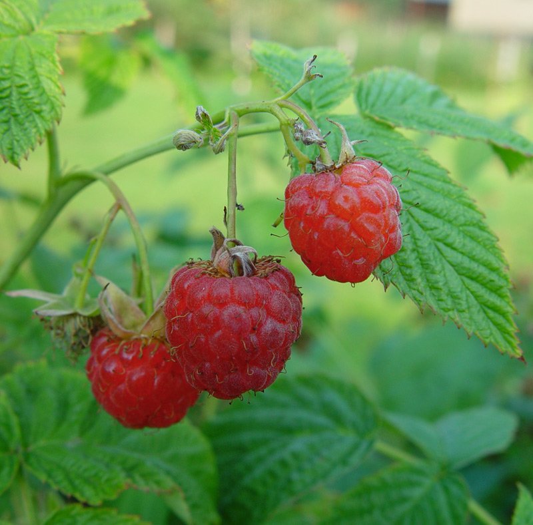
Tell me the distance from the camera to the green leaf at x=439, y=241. 0.134m
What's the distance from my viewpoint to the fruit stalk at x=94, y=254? 0.135m
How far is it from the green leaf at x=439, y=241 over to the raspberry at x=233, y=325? 0.039m
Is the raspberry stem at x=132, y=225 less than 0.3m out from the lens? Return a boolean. True
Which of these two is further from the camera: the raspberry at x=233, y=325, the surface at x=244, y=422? The surface at x=244, y=422
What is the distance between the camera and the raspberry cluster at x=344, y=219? 0.117m
